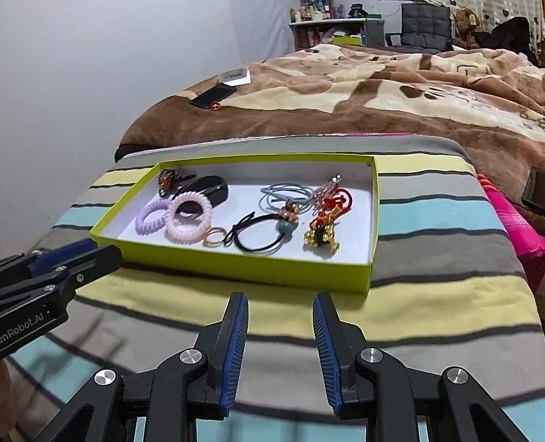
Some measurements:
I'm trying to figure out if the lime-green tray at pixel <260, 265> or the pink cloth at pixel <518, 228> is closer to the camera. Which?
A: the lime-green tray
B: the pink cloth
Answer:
A: the lime-green tray
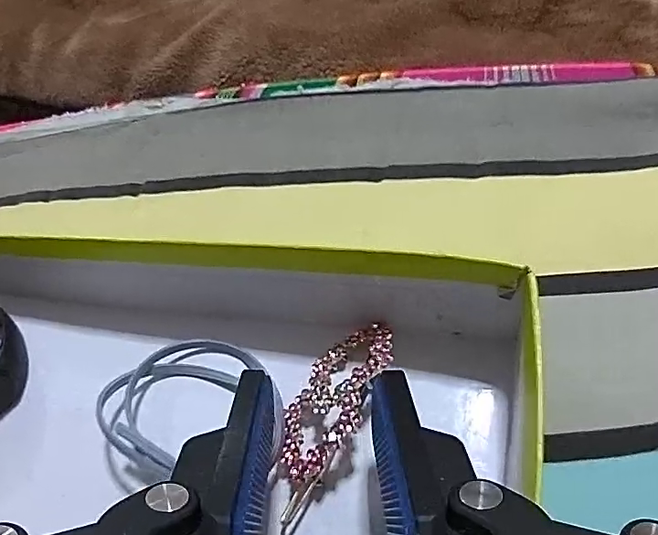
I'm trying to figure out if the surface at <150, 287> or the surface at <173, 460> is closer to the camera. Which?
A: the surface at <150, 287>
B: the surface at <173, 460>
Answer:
B: the surface at <173, 460>
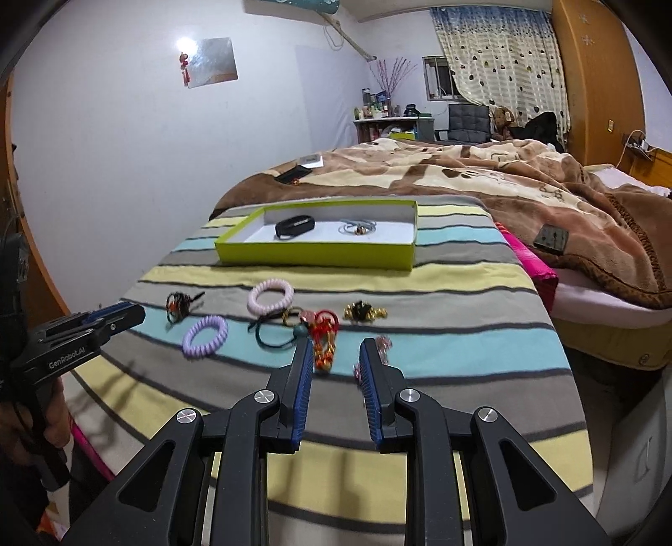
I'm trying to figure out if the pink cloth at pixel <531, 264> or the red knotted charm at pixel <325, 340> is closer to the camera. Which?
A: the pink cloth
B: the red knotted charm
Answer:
B: the red knotted charm
